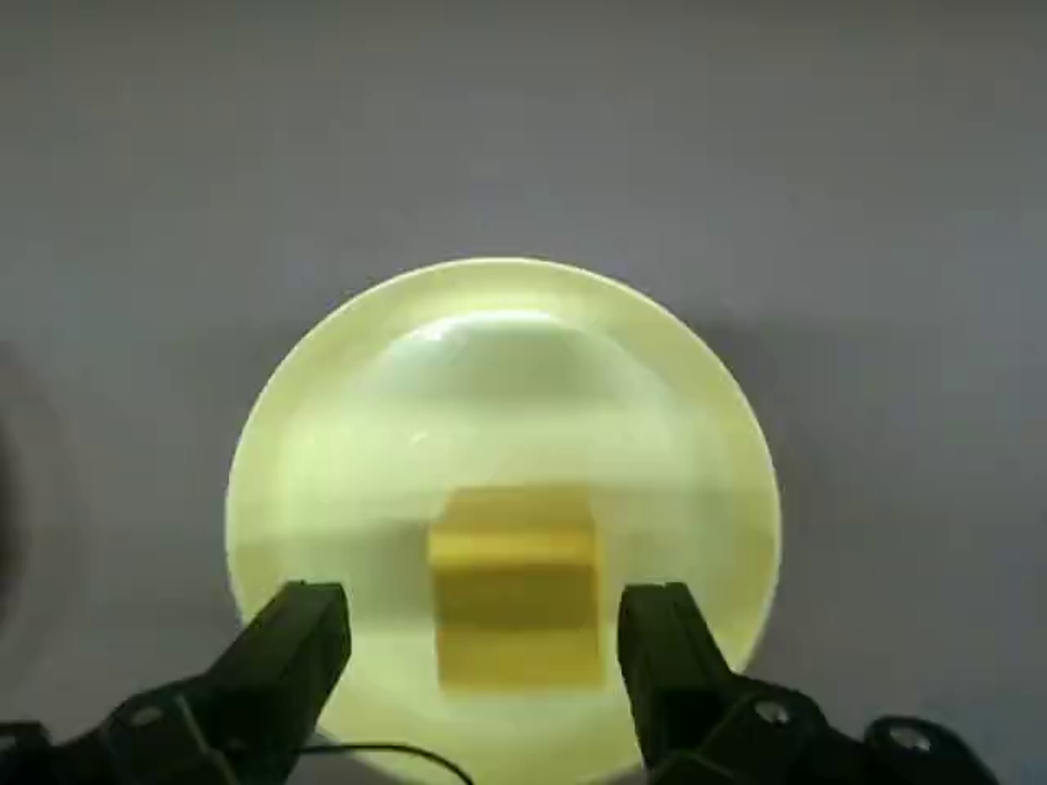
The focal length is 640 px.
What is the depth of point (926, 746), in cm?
8.6
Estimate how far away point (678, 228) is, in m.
0.218
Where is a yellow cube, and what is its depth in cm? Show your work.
Position in the image: (512, 586)
Endpoints: (432, 593), (601, 583)
Size in the image = sqrt((601 - 432)^2 + (593 - 583)^2) = 169 px
Actual size ≈ 4.7 cm
Distance = focal length * actual size / size in the image = 640 * 4.7 / 169 = 17.8 cm
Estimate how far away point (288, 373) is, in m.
0.212
